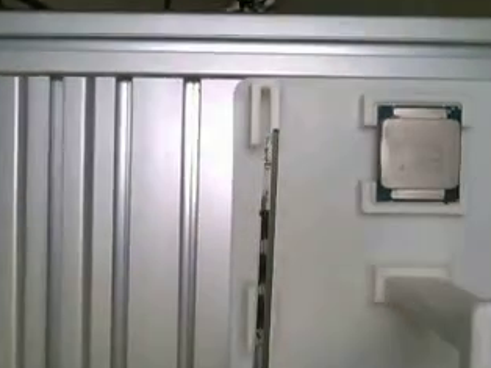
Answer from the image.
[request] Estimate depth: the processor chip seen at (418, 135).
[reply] It's 33 centimetres away.
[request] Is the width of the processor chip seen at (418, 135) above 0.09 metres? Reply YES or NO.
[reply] NO
